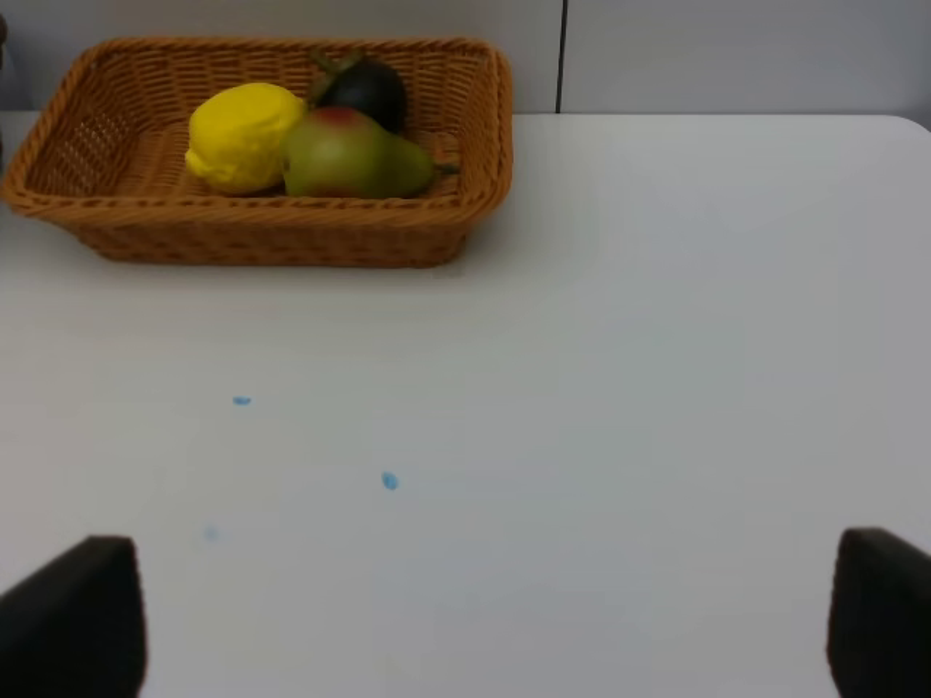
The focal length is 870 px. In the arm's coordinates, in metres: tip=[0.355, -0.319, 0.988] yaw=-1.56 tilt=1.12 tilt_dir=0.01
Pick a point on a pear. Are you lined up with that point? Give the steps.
Pear: at (338, 151)
Going straight down, the gripper lands: below the image
Gap right in the image: about -0.075 m
Gap up in the image: about 0.369 m
Image right, in the arm's axes = (cos(yaw), sin(yaw)) = (cos(-1.56), sin(-1.56)) = (0.011, -1.000)
Image up, in the arm's axes = (-sin(yaw), cos(yaw)) = (1.000, 0.011)
Move = gap right * image right + gap up * image up = -0.075 * (0.011, -1.000) + 0.369 * (1.000, 0.011) = (0.368, 0.079) m
New position = tip + move = (0.355, -0.319) + (0.368, 0.079) = (0.723, -0.240) m
Length of the move = sqrt(0.368^2 + 0.079^2) = 0.376 m
Lined up (within 0.02 m)? 0.376 >= 0.02, so no
